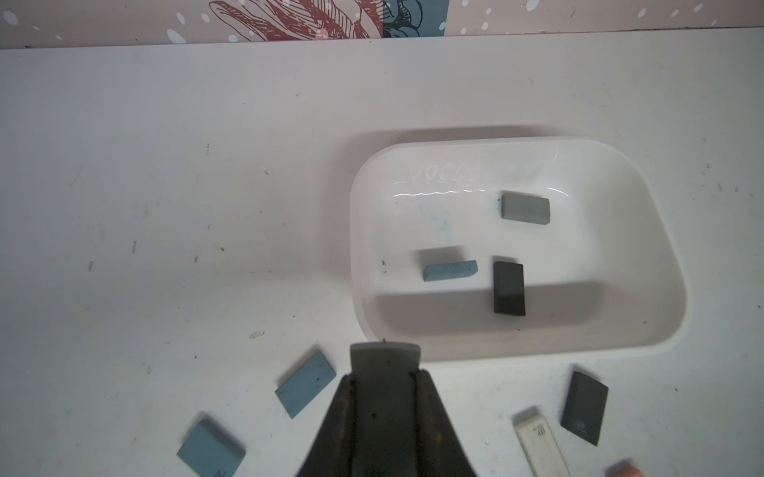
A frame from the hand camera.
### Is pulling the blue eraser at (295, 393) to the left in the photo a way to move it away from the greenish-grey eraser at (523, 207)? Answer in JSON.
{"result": "yes"}

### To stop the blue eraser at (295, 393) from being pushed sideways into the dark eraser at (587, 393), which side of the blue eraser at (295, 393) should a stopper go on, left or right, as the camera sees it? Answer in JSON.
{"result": "right"}

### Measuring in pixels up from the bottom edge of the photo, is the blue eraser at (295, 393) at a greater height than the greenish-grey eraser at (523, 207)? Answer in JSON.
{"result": "no"}

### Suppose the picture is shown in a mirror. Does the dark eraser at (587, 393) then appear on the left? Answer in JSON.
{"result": "yes"}

